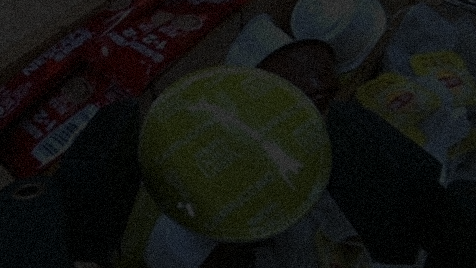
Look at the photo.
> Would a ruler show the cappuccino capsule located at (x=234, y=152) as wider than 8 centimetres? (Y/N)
N
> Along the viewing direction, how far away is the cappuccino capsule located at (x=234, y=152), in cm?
about 8.4 centimetres
